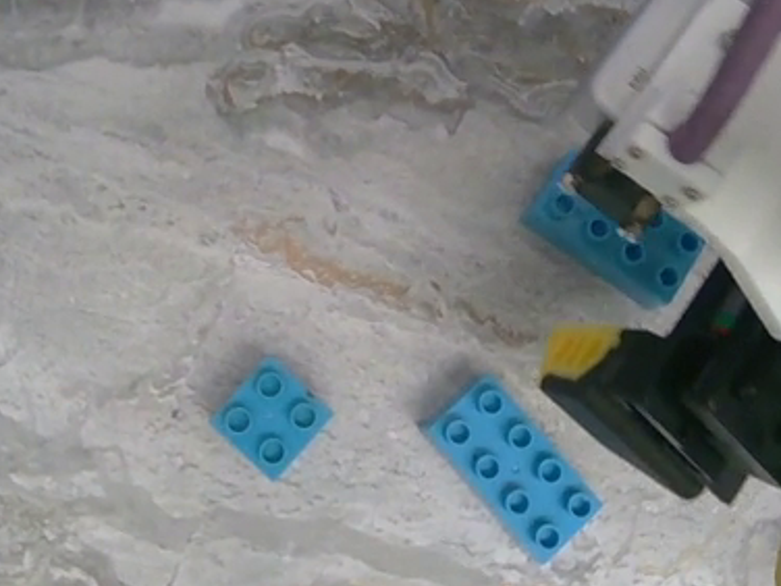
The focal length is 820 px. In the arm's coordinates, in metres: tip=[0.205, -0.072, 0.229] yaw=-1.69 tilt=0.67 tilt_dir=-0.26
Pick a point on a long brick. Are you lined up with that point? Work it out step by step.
Long brick: at (512, 468)
Spot straight below the gripper: (311, 455)
Offset right in the image ~ 0.072 m
Offset up in the image ~ -0.004 m
Image right, in the arm's axes = (cos(yaw), sin(yaw)) = (cos(-1.69), sin(-1.69)) = (-0.119, -0.993)
Image up, in the arm's axes = (-sin(yaw), cos(yaw)) = (0.993, -0.119)
Move = offset right * image right + offset up * image up = 0.072 * (-0.119, -0.993) + (-0.004) * (0.993, -0.119) = (-0.013, -0.071) m
Goal = tip + move = (0.205, -0.072) + (-0.013, -0.071) = (0.192, -0.143) m
Length of the move = sqrt((-0.013)**2 + (-0.071)**2) = 0.072 m
Lined up (within 0.02 m)? 0.072 >= 0.02, so no
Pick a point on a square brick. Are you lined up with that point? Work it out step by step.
Square brick: at (273, 418)
Spot straight below the gripper: (311, 455)
Offset right in the image ~ -0.015 m
Offset up in the image ~ 0.013 m
Image right, in the arm's axes = (cos(yaw), sin(yaw)) = (cos(-1.69), sin(-1.69)) = (-0.119, -0.993)
Image up, in the arm's axes = (-sin(yaw), cos(yaw)) = (0.993, -0.119)
Move = offset right * image right + offset up * image up = -0.015 * (-0.119, -0.993) + 0.013 * (0.993, -0.119) = (0.015, 0.013) m
Goal = tip + move = (0.205, -0.072) + (0.015, 0.013) = (0.220, -0.059) m
Length of the move = sqrt(0.015**2 + 0.013**2) = 0.01985 m
Lined up (within 0.02 m)? 0.01985 < 0.02, so yes
